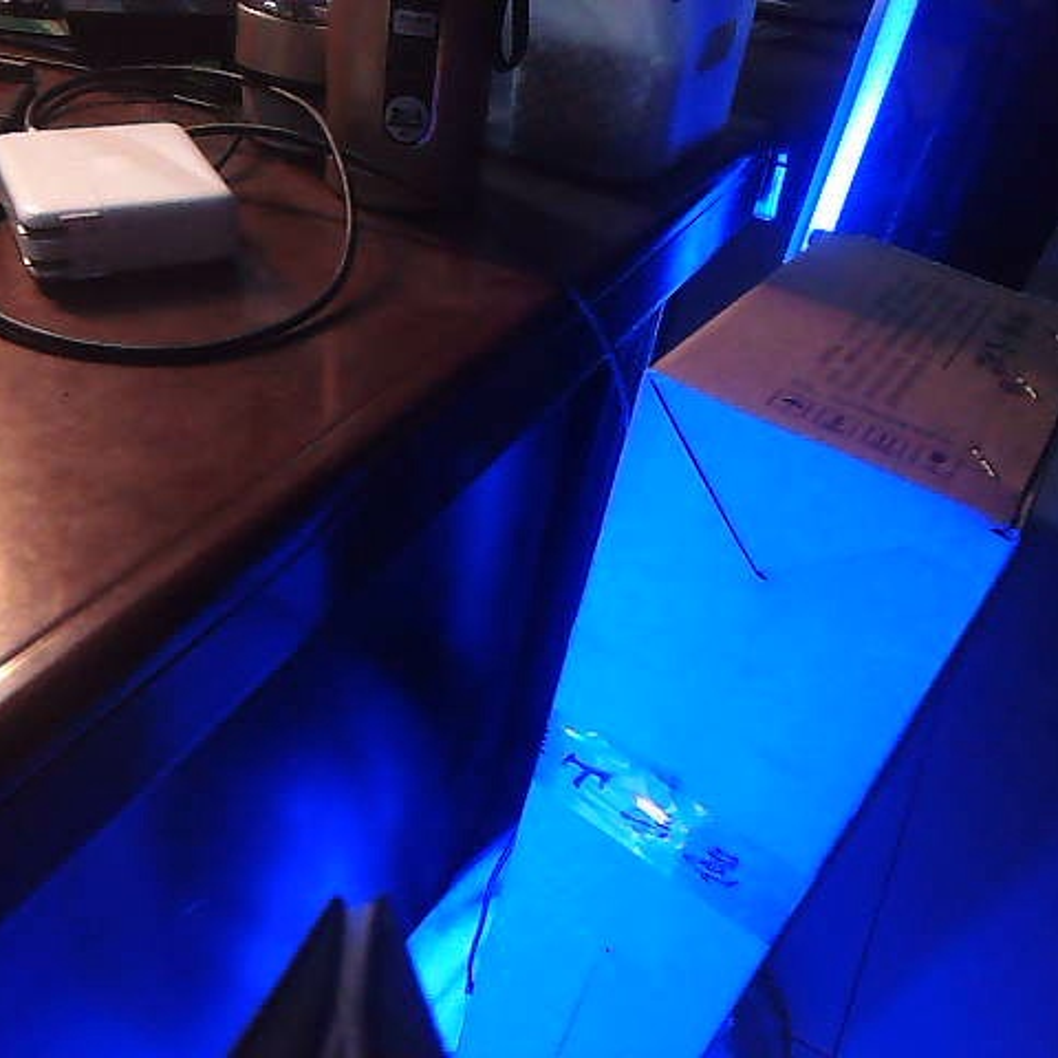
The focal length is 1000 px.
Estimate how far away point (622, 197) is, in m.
0.51
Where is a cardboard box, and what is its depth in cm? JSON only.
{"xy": [838, 446], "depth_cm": 29.0}
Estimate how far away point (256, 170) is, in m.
0.48
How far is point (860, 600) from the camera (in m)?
0.30
